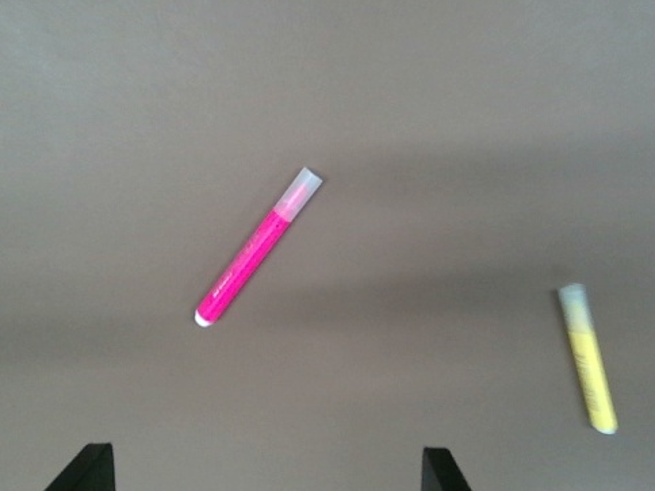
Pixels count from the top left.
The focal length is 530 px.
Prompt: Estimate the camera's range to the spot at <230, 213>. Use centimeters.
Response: From the viewpoint of this photo, the spot at <230, 213> is 35.7 cm away.

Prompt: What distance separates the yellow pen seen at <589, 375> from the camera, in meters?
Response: Relative to the camera, the yellow pen seen at <589, 375> sits at a depth of 0.405 m.

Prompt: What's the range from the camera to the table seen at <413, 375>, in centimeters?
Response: Looking through the camera, the table seen at <413, 375> is about 40.1 cm away.

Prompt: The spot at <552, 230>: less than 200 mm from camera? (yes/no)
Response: No.

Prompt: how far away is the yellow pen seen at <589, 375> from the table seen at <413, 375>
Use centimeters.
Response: From the table seen at <413, 375> to the yellow pen seen at <589, 375> it is 13.6 cm.

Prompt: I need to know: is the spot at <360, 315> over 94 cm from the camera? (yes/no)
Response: No.

